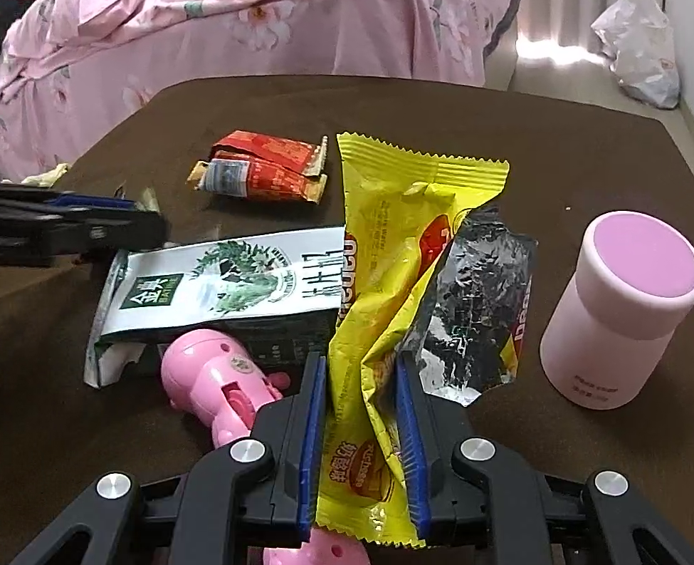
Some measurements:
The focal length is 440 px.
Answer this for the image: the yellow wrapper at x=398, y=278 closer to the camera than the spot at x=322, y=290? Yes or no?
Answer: Yes.
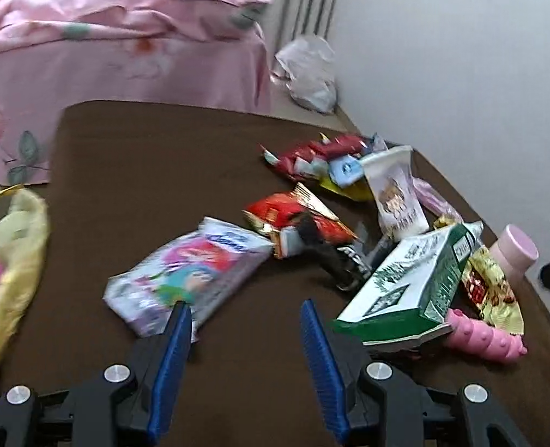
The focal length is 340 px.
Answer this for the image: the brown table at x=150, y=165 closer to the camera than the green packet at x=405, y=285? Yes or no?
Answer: No.
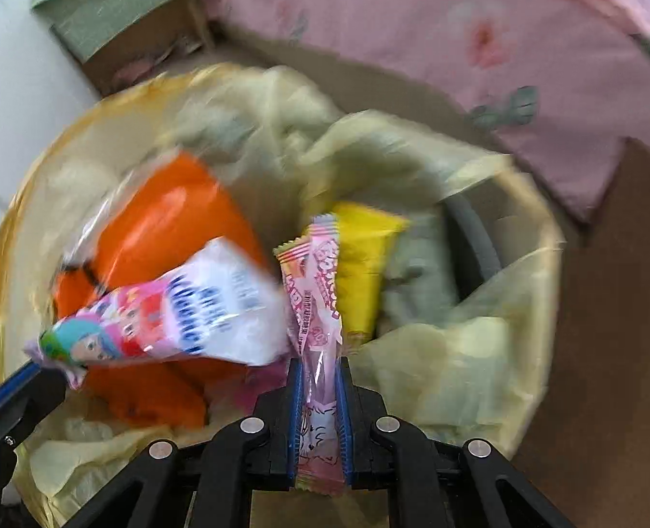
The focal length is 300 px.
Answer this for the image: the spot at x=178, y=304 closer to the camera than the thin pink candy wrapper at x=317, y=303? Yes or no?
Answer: Yes.
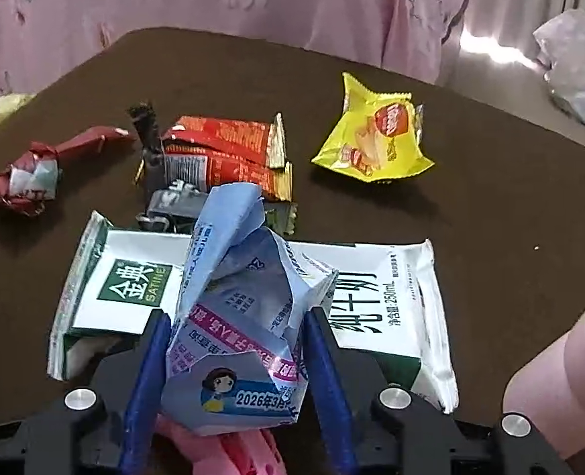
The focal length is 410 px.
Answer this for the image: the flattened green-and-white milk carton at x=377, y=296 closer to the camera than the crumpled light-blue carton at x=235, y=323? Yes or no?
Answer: No.
